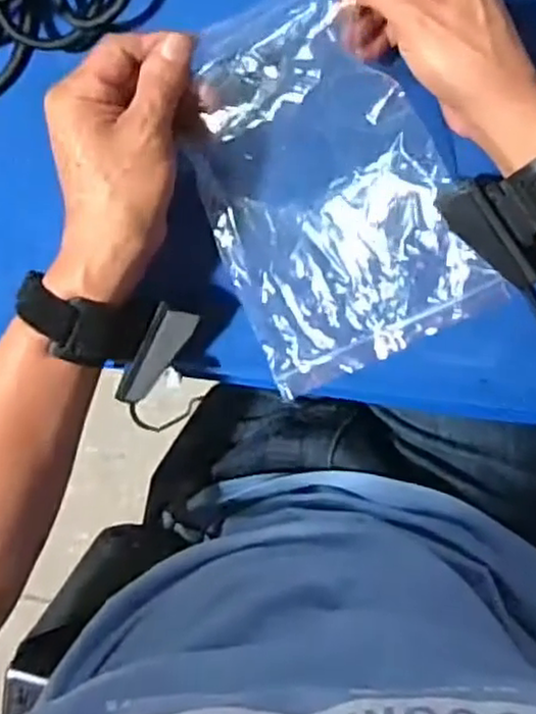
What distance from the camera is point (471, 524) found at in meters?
0.481

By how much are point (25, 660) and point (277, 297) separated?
11.80 inches

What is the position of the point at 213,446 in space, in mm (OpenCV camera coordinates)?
(-41, 70, 602)

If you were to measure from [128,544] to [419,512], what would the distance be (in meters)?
0.244

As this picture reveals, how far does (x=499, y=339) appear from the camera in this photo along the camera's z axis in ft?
1.372

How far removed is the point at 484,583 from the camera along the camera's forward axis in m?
0.464

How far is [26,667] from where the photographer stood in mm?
528

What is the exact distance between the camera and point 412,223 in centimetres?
41.5

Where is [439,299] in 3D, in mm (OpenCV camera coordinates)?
(106, -36, 421)

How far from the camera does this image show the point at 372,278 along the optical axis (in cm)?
43.2

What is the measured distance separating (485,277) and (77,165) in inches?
9.51

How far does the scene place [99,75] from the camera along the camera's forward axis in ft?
1.207

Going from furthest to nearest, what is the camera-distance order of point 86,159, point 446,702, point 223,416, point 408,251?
point 223,416
point 408,251
point 86,159
point 446,702

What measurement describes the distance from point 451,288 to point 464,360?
47 mm

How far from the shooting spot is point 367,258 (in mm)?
430

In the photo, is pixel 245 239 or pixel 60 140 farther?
pixel 245 239

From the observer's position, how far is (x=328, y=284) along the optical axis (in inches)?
17.35

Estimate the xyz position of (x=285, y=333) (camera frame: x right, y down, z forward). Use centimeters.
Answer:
(1.2, -1.7, 44.8)

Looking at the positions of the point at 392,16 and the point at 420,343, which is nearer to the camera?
the point at 392,16

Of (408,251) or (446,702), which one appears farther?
(408,251)

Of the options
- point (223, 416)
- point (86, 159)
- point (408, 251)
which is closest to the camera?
point (86, 159)

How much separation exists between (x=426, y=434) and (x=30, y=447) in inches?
10.21

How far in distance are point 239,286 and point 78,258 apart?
4.10 inches
